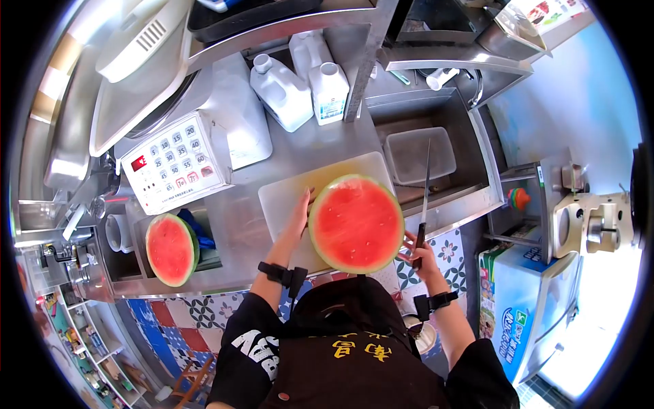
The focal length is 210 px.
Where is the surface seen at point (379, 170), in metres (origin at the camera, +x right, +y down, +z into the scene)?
(0.145, -0.077, 0.603)

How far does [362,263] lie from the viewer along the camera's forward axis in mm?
472

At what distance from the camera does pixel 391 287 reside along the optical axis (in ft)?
4.661

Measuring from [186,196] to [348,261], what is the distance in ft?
1.202

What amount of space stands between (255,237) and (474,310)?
6.546 feet

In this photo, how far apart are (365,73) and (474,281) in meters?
1.871

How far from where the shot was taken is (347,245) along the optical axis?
1.567 ft

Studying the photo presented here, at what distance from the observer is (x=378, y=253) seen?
47.9 cm

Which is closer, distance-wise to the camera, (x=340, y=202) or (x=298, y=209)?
(x=298, y=209)

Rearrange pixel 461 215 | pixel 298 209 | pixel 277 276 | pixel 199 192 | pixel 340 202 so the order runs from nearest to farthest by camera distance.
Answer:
pixel 199 192 < pixel 277 276 < pixel 298 209 < pixel 340 202 < pixel 461 215

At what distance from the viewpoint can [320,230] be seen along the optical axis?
1.573ft

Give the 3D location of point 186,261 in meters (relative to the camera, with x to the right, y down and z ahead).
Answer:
(-0.440, 0.199, 0.508)

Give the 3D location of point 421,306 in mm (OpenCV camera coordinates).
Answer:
(219, 264, 417)

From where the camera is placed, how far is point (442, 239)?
1.452m

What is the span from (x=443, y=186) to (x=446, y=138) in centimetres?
23.6

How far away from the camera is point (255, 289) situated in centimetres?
36.3

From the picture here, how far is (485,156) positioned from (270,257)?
2.633 ft

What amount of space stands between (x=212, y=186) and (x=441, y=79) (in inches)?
28.21

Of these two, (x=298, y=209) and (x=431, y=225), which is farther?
(x=431, y=225)

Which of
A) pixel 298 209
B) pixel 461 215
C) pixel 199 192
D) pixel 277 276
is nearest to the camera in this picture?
pixel 199 192

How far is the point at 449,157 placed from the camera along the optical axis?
84.9cm

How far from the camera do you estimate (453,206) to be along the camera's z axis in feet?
2.060
